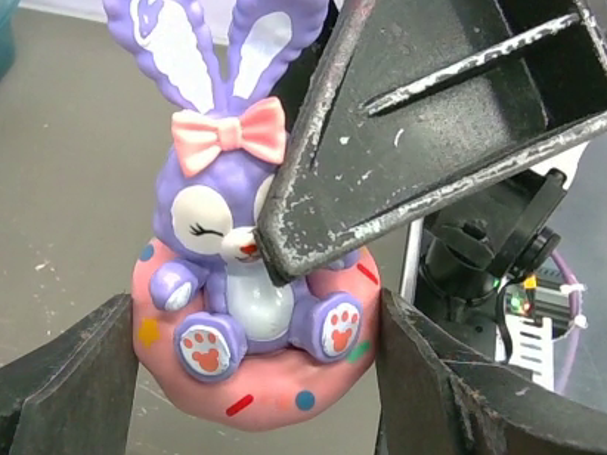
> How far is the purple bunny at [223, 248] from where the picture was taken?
about 12 cm
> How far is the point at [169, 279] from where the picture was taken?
about 12 cm
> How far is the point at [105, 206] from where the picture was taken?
about 54 cm
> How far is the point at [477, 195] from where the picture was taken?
about 40 cm
